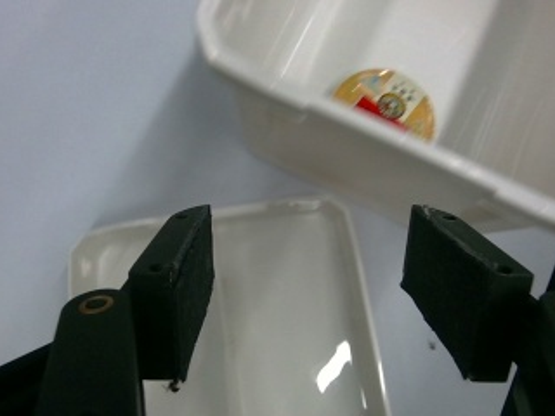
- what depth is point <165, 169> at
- Depth: 10.3 inches.
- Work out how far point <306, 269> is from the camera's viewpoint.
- That's 10.0 inches.
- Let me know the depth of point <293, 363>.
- It's roughly 9.7 inches from the lens.
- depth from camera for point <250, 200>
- Approximately 10.2 inches.
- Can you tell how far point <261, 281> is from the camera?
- 9.9 inches, roughly.
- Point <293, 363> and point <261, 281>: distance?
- It comes to 2.2 inches.
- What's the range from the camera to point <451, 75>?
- About 11.0 inches.
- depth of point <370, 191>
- Approximately 9.4 inches.
